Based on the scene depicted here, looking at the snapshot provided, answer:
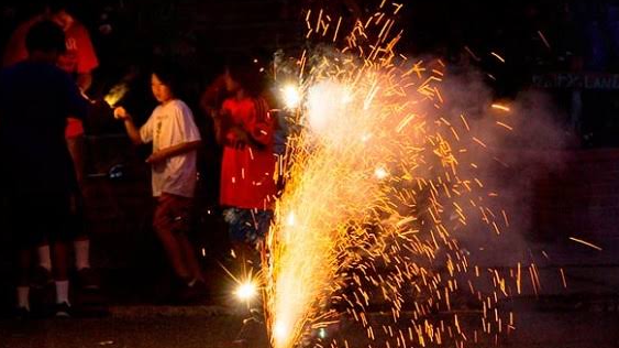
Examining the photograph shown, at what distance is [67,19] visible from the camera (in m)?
10.9

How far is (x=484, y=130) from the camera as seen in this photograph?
12.8 meters

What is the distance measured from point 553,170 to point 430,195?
2911 millimetres

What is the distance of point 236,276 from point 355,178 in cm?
209

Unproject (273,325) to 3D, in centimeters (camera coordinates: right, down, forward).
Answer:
(-19, 80, 720)

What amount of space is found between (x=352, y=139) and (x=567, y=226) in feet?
16.4

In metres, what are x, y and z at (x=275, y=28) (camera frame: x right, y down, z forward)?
(-0.31, -1.33, 12.36)

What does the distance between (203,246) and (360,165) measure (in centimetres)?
290

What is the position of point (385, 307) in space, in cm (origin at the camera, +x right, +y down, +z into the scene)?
(55, 97, 982)

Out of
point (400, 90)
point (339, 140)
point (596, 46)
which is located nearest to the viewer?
point (339, 140)

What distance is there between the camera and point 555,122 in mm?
15495

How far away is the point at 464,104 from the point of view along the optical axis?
41.1ft

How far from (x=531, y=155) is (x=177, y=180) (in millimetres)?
4698

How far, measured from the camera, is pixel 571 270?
11.4 meters

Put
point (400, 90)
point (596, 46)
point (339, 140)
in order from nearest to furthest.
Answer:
point (339, 140) → point (400, 90) → point (596, 46)

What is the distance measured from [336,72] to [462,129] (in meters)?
2.39

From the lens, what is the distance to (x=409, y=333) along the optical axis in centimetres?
899

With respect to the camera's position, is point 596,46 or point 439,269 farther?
point 596,46

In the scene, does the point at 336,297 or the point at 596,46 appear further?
the point at 596,46

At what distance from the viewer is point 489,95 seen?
12818mm

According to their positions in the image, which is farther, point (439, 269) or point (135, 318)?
point (439, 269)

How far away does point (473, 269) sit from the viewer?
11.3 metres

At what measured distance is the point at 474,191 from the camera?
12573 millimetres
